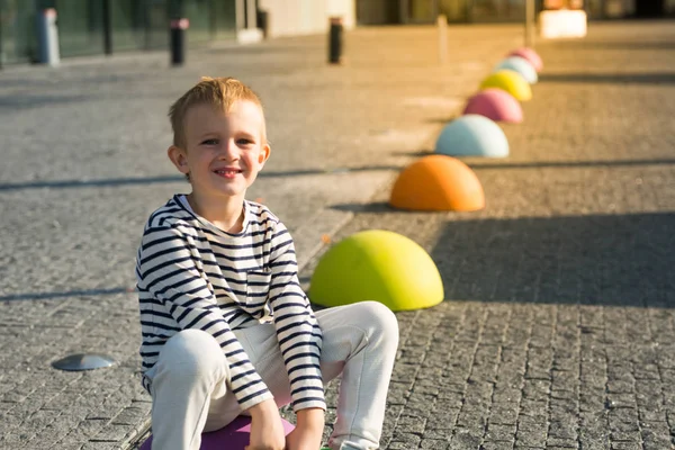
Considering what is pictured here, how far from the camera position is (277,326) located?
11.4ft

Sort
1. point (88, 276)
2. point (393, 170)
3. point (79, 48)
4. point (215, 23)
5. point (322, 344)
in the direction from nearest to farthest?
1. point (322, 344)
2. point (88, 276)
3. point (393, 170)
4. point (79, 48)
5. point (215, 23)

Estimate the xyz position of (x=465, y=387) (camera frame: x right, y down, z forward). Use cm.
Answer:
(51, 65, 474)

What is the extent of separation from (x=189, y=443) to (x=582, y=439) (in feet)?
5.31

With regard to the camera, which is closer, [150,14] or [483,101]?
[483,101]

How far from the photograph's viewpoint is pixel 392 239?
20.4ft

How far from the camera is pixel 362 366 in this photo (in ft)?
11.4

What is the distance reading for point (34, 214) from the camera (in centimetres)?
862

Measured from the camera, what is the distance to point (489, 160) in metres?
11.6

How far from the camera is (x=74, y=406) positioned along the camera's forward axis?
4.44 metres

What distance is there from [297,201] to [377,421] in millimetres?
5762

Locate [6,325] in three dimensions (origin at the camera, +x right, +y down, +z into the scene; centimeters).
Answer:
(-157, 48, 558)

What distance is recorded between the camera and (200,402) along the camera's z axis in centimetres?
312

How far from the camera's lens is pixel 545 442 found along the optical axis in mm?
4102

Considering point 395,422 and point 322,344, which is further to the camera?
point 395,422

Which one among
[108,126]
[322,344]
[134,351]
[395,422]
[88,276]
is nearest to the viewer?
[322,344]

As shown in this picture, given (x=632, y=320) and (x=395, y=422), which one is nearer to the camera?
(x=395, y=422)

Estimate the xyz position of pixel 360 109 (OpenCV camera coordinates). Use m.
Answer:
(0.33, -1.65, 16.89)

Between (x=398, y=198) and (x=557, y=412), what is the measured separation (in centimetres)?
451

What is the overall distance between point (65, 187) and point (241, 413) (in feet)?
22.5

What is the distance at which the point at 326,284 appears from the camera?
239 inches

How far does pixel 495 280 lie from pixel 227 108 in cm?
354

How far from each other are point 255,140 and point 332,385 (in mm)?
1598
